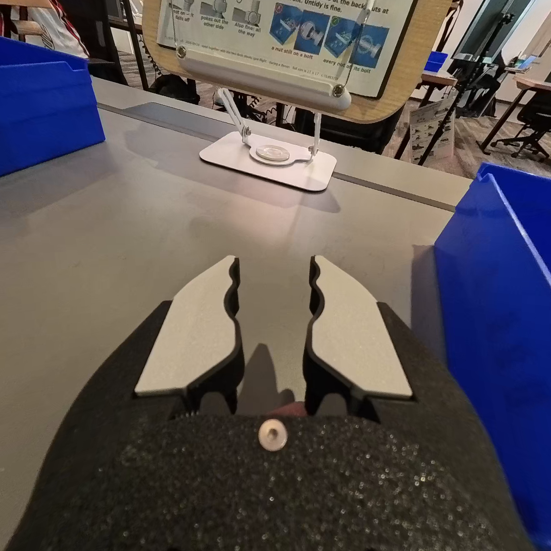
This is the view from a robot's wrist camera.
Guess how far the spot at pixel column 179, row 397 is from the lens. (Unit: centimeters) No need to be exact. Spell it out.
Six centimetres.

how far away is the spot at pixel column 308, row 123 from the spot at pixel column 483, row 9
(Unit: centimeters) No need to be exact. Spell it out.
Eighty-four centimetres.

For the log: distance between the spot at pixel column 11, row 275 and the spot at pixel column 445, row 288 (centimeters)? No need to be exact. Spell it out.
Forty-one centimetres.

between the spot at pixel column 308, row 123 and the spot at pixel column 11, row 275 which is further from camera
The spot at pixel column 308, row 123.

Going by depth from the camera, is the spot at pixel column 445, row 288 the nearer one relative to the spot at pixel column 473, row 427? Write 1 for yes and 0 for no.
0

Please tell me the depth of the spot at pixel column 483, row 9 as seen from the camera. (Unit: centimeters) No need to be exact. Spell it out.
One hundred one centimetres.

